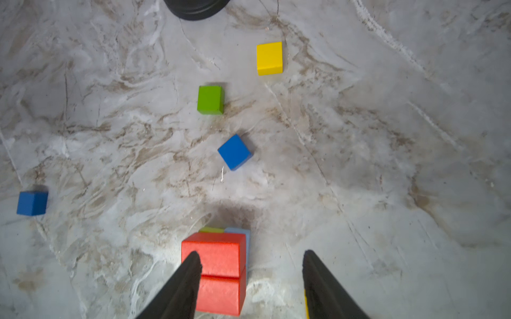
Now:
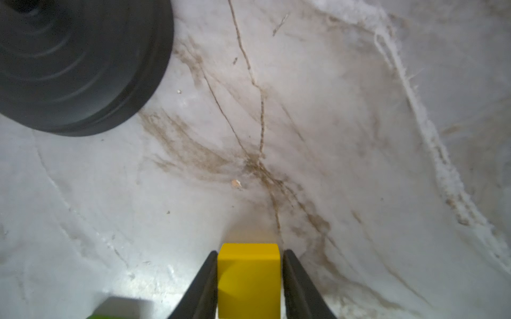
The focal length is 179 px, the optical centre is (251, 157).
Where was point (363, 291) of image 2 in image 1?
[325, 65]
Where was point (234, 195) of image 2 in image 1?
[266, 34]
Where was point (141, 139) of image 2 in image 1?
[225, 17]
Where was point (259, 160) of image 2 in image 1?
[276, 18]
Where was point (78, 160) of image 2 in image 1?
[199, 30]
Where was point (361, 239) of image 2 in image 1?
[323, 43]
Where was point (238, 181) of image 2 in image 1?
[268, 27]
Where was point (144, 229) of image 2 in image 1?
[227, 53]
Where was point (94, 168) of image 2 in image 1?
[205, 32]
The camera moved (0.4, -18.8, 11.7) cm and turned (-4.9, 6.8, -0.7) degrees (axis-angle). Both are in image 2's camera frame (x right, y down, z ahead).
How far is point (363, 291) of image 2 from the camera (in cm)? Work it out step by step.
Same point in image 1: (325, 65)
Lens distortion: small, but non-square pixels can throw off triangulation
Depth by eye ≈ 9.6 cm
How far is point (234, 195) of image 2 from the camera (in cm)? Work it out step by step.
Same point in image 1: (266, 34)
Lens distortion: small, but non-square pixels can throw off triangulation
Depth by eye ≈ 10.1 cm
